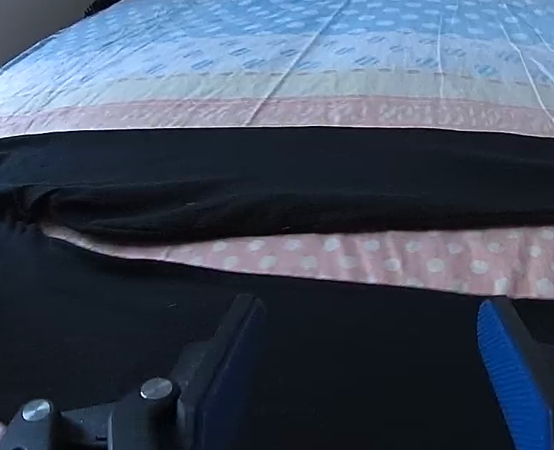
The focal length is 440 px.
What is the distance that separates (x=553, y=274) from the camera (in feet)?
0.669

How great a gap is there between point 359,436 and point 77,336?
0.552 feet

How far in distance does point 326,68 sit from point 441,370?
16.03 inches

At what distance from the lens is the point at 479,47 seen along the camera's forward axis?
19.86 inches

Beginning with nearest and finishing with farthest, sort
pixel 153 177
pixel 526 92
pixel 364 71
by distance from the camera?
pixel 153 177 < pixel 526 92 < pixel 364 71

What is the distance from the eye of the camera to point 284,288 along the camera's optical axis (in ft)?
0.766

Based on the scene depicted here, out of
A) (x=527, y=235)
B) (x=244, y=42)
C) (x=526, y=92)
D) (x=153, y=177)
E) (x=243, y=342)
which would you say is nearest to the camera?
(x=243, y=342)

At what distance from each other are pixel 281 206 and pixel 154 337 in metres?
0.114

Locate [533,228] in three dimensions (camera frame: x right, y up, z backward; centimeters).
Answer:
(15.7, -0.5, -23.5)

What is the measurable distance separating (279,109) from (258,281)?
23.9cm

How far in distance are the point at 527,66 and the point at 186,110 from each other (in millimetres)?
417

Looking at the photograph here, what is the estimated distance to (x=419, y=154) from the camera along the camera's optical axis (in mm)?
318

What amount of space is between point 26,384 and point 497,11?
844 millimetres

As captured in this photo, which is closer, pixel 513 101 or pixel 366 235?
pixel 366 235

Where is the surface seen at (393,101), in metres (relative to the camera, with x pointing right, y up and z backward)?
(0.114, 0.124, -0.410)

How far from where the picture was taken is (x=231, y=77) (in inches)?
20.14

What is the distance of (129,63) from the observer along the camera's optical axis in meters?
0.621

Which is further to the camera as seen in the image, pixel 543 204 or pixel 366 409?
pixel 543 204

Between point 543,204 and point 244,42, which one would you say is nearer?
point 543,204

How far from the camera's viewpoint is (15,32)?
152.1 centimetres

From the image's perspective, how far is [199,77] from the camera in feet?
1.716

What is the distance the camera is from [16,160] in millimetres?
419

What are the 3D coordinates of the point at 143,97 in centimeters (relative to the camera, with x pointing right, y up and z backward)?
(-16.9, 15.1, -50.3)
